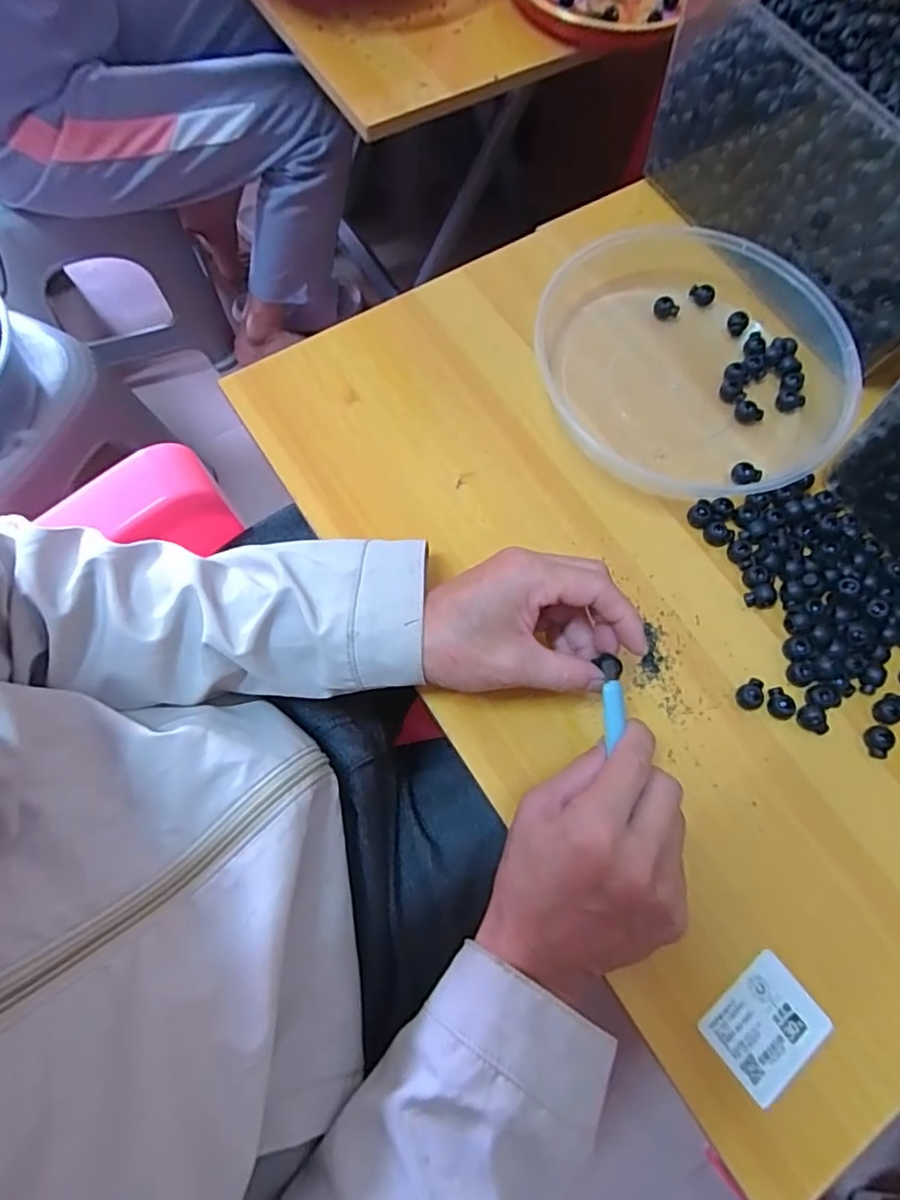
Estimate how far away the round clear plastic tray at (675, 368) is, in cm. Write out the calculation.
Opposite edges: (538, 362), (861, 362)
Real span ≈ 24.5 cm
Span in the image = 861 − 538 = 323 px
Focal length ≈ 600 px
Distance = focal length × real span / span in the image = 600 × 24.5 / 323 = 45.5 cm
